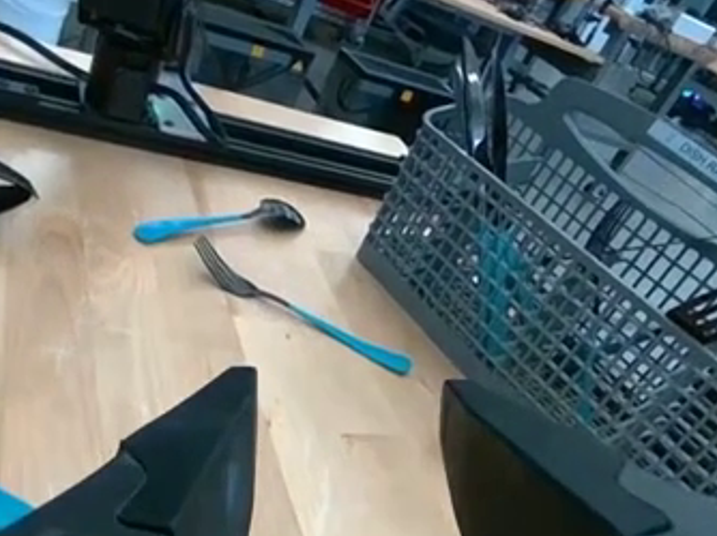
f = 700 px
After turning this image a quarter turn counterclockwise, is the fork located at <235, 286> above or below the light-blue handle located at <393, 361>? -> below
On a mirror-reversed display of this view, which side of the light-blue handle located at <393, 361> would the fork located at <235, 286> show up on, left or right? -> right
Is the basket located at <539, 266> most distant from the left or right edge of the photo? -> left
